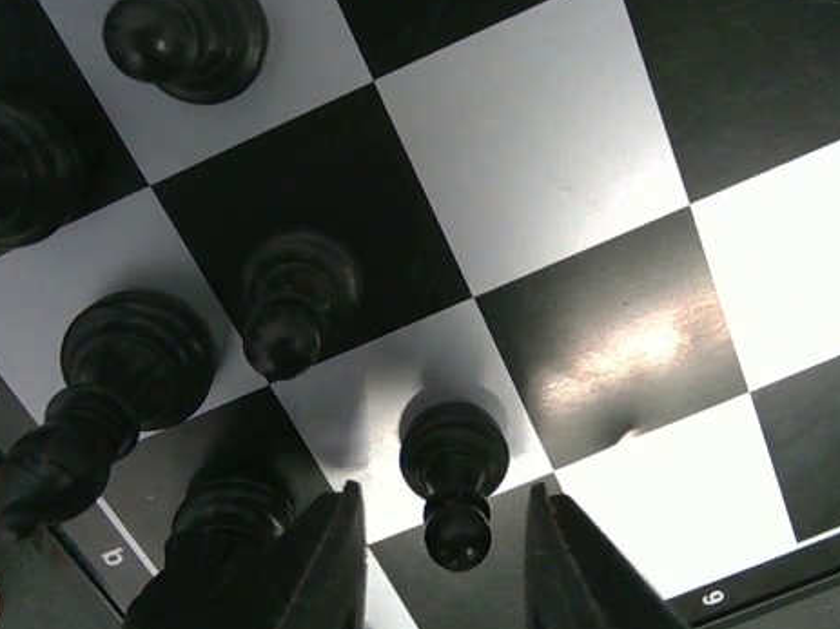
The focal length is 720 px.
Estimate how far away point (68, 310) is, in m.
0.095
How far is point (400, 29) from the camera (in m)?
0.085
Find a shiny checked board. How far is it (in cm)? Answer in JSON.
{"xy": [648, 124], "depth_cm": 9.1}
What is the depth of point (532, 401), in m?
0.104
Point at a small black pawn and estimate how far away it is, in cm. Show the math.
Location: (454, 450)
Opposite edges: (410, 487), (498, 487)
Span in the image = 498 - 410 = 88 px
Actual span: about 1.2 cm
Distance = focal length * actual span / span in the image = 720 * 1.2 / 88 = 9.8 cm
